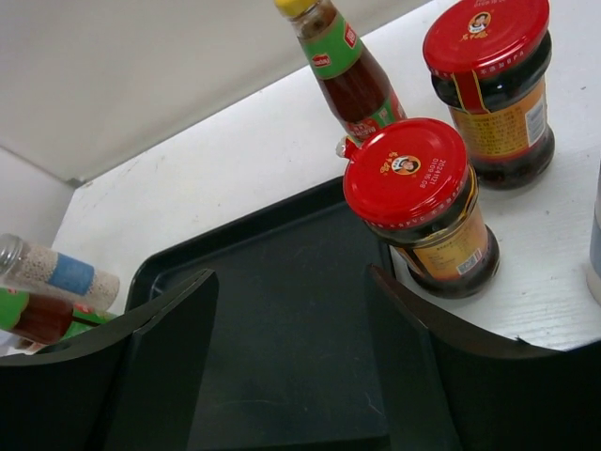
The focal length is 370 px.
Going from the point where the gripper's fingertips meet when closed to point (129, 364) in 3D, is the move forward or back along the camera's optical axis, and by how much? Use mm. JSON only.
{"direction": "back", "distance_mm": 73}

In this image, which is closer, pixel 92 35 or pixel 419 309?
pixel 419 309

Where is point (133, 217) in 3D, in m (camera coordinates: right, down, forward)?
(-0.275, -0.019, 0.602)

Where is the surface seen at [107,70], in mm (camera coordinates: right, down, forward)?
(-313, -254, 589)

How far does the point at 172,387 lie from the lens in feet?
0.327

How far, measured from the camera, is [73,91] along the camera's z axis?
627mm

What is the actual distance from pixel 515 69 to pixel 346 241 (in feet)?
0.648

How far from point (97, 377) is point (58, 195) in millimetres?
945

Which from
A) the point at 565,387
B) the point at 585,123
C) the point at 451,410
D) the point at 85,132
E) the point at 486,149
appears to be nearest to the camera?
the point at 565,387

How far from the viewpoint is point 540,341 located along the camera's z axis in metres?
0.237

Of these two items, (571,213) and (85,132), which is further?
(85,132)

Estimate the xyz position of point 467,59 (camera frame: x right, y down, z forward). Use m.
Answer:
(0.091, -0.094, 0.202)

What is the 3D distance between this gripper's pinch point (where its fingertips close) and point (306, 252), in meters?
0.224

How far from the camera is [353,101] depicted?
28.7 cm

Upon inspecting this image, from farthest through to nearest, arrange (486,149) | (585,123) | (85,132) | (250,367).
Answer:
(85,132) → (250,367) → (585,123) → (486,149)

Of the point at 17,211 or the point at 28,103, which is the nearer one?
the point at 28,103

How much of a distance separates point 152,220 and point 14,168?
45.0 centimetres

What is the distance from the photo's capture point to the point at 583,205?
260 mm

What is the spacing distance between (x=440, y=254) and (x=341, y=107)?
0.146 meters

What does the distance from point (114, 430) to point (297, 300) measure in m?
0.286

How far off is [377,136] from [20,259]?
44.7cm

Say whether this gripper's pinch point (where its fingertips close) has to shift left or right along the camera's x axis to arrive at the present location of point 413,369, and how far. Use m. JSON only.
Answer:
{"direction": "right", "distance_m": 0.031}

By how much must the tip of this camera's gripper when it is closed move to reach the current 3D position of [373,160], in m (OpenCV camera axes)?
(0.044, -0.057, 0.054)

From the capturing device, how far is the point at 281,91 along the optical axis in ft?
1.764

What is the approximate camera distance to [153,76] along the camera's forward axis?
1.963 ft

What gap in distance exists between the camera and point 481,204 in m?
0.300

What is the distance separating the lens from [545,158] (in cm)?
26.9
